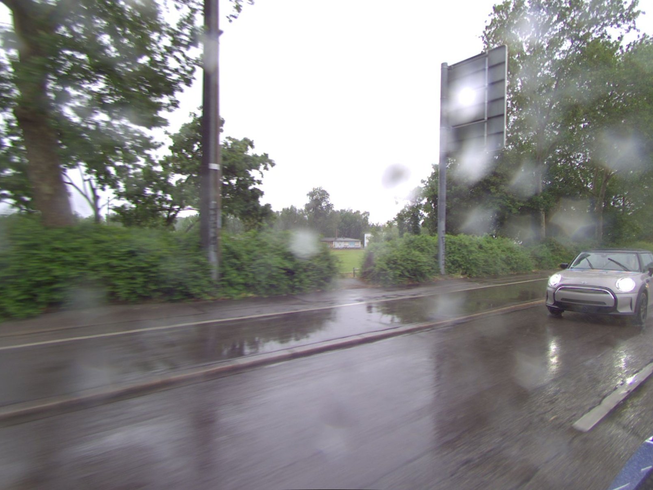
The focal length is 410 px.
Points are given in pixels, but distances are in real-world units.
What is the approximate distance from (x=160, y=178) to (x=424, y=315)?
10.7 metres

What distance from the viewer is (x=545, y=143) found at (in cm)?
2728

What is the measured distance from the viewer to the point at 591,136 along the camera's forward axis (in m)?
25.7

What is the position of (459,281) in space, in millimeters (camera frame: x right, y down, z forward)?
(4507, 1209, 13672)

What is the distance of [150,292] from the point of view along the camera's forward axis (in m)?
8.12

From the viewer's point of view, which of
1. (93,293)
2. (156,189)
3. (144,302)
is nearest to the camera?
(93,293)

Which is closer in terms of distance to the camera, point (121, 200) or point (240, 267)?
point (240, 267)

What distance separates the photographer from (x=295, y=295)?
9.98 m

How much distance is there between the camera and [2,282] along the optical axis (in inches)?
259

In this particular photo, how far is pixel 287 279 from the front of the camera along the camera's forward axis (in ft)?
33.9

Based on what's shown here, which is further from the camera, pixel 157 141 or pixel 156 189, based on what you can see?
pixel 156 189

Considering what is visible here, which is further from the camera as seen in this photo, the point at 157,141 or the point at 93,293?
the point at 157,141

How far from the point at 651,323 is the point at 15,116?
40.3 feet

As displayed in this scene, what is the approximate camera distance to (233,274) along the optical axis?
9562mm

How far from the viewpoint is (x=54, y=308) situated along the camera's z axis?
714 cm

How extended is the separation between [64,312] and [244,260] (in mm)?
3910

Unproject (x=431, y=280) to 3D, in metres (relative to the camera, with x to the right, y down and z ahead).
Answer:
(3.67, 1.18, 14.10)

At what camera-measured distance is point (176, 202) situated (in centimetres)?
1392

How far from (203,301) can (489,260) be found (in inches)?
488

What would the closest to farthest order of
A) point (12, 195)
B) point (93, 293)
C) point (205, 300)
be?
point (93, 293) < point (205, 300) < point (12, 195)

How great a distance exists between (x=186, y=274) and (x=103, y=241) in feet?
5.36

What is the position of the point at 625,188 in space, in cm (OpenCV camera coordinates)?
(2683, -491, 3585)

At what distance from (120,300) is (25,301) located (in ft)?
4.81
